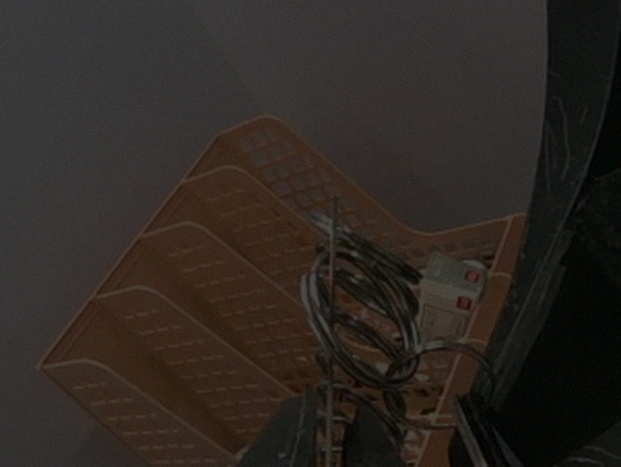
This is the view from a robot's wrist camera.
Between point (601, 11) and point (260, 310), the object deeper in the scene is point (260, 310).
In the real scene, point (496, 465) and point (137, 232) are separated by 720 millimetres, point to point.
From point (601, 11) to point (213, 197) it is 659 millimetres.
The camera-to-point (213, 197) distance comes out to 810 millimetres.
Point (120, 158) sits 832 millimetres from the camera.
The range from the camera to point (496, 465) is 146 millimetres.
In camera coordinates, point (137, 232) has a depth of 833 millimetres.
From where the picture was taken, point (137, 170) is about 842 millimetres away.
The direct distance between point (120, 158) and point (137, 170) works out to 21 millimetres.
